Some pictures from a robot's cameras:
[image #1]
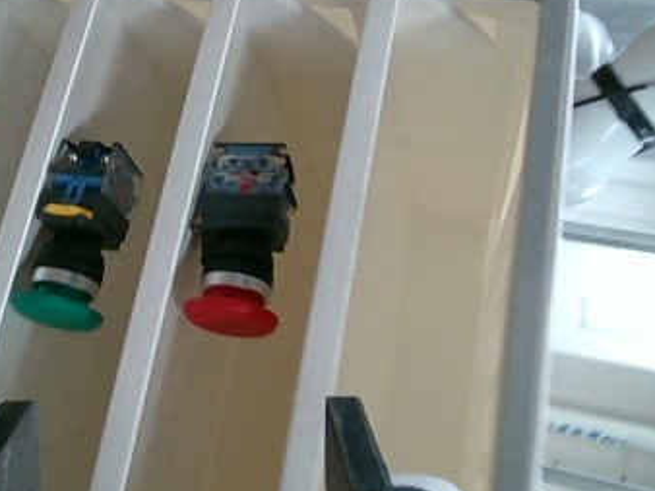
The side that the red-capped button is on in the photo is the left.
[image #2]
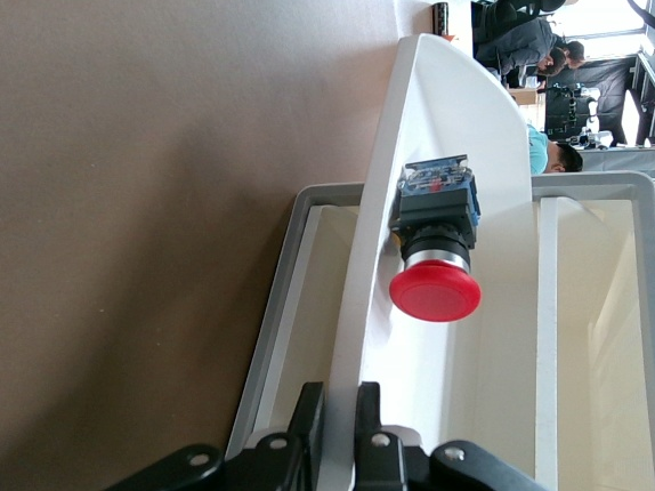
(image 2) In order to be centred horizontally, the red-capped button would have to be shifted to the left.
